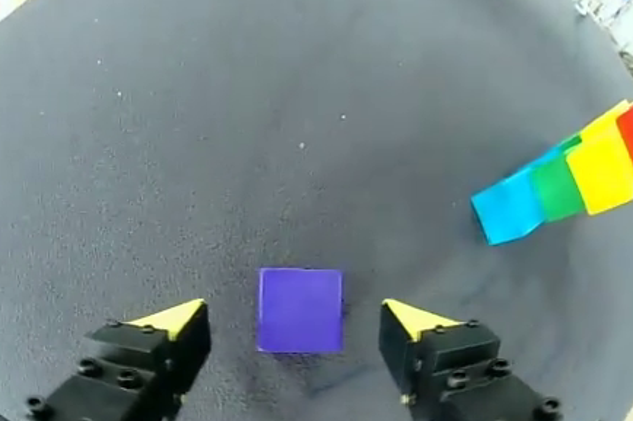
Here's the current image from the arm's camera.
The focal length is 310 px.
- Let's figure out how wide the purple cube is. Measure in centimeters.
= 2.9
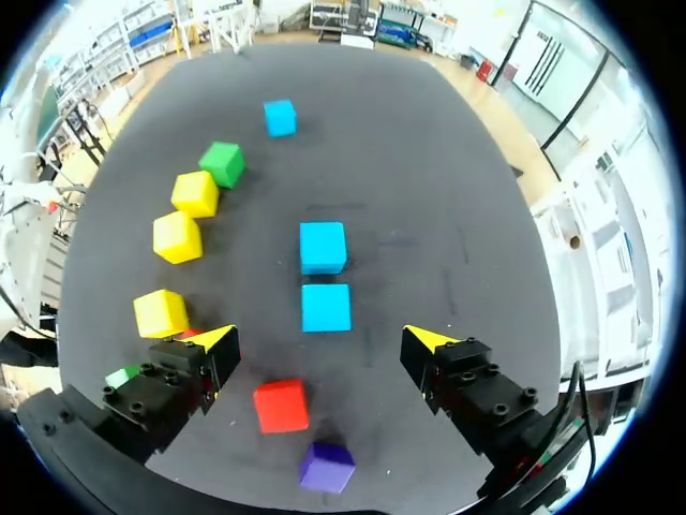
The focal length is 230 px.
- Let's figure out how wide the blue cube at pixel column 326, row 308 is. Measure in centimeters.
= 3.0
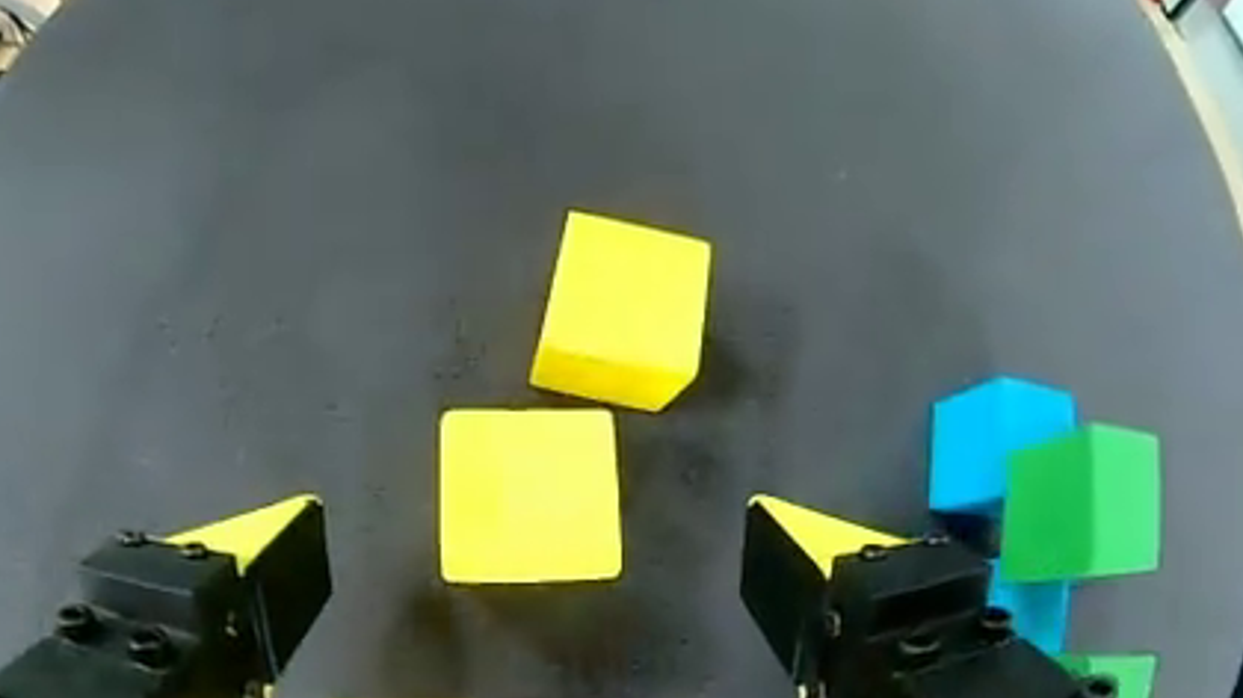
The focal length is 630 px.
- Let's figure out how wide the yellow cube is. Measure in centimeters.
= 3.0
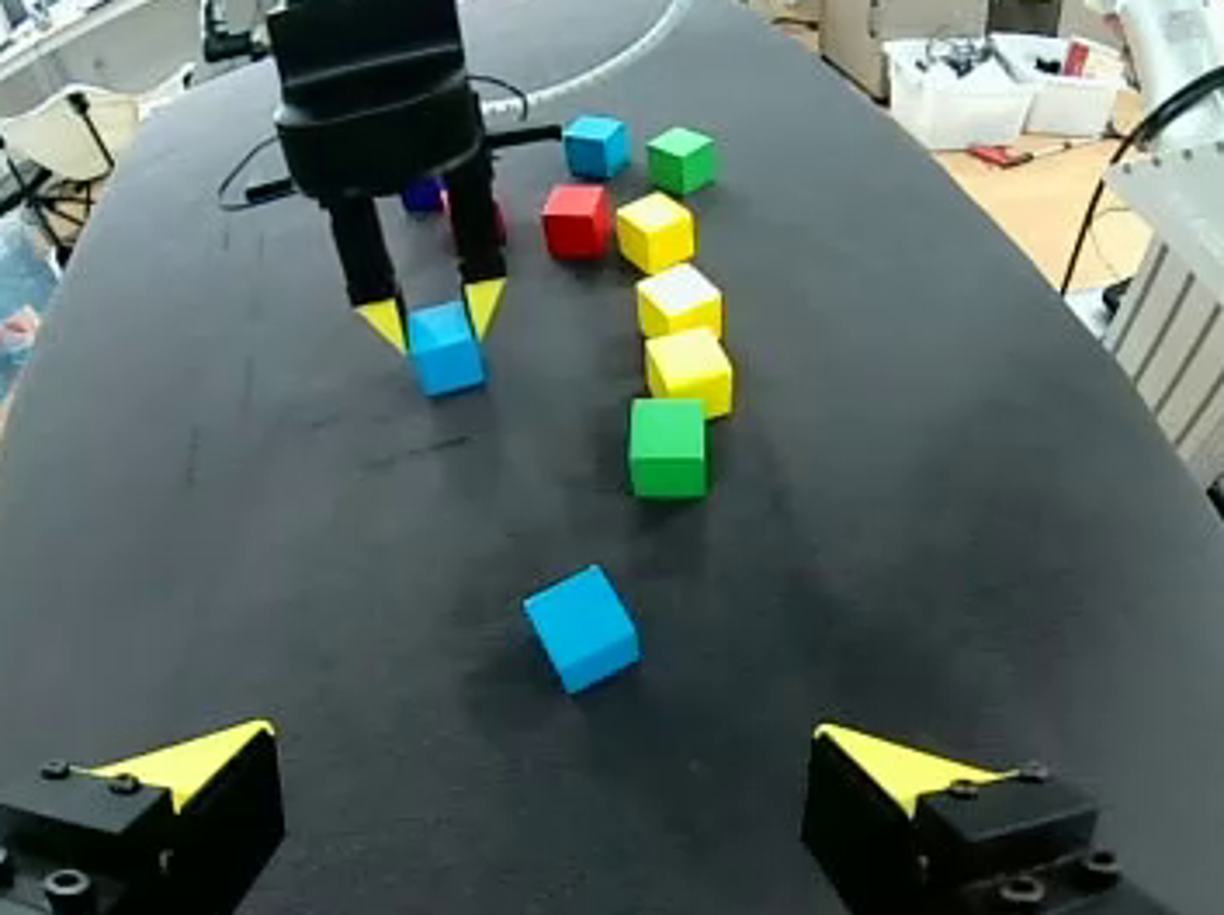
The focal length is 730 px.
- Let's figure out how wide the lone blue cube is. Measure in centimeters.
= 3.1
